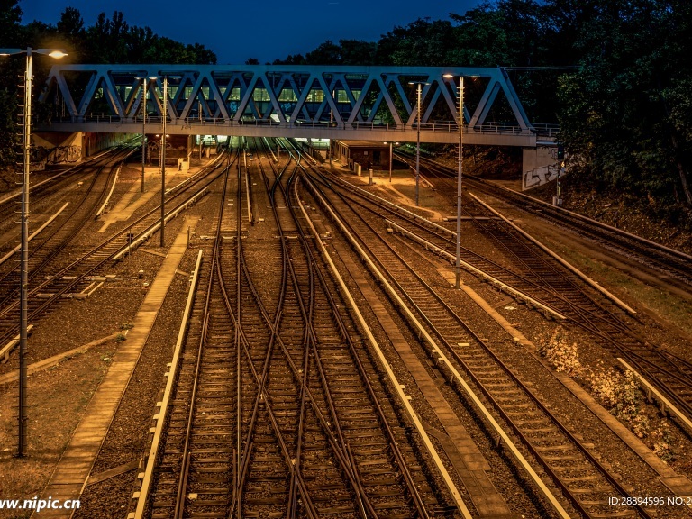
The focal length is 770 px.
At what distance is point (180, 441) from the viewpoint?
53.8 feet

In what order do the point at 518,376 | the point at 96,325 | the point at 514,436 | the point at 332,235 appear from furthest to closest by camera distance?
the point at 332,235 > the point at 96,325 > the point at 518,376 > the point at 514,436

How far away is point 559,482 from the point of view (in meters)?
14.6

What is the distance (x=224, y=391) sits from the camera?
1933cm

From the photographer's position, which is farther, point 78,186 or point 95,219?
point 78,186

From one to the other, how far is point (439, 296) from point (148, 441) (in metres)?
14.4

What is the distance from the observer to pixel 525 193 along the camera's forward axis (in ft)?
190

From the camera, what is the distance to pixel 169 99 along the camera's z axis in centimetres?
7381

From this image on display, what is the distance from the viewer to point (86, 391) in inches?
763

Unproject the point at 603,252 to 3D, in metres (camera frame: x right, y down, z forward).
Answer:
(12.55, -0.33, 37.66)

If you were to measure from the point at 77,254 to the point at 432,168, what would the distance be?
146 feet

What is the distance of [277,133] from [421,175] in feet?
43.3

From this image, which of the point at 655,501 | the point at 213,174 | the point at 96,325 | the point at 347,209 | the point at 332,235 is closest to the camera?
the point at 655,501

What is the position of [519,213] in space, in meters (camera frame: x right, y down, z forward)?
(10.77, -2.83, 47.99)

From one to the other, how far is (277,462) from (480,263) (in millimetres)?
20924

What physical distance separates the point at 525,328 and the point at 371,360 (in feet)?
21.0

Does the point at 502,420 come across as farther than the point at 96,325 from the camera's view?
No

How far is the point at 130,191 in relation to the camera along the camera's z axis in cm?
5467

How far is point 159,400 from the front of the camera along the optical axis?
1864 centimetres

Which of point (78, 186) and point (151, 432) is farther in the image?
point (78, 186)

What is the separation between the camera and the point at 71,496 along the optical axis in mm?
14270

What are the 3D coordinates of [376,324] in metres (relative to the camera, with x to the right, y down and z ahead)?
(0.98, 2.12, 25.12)

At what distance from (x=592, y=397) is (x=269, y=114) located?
57.4 meters
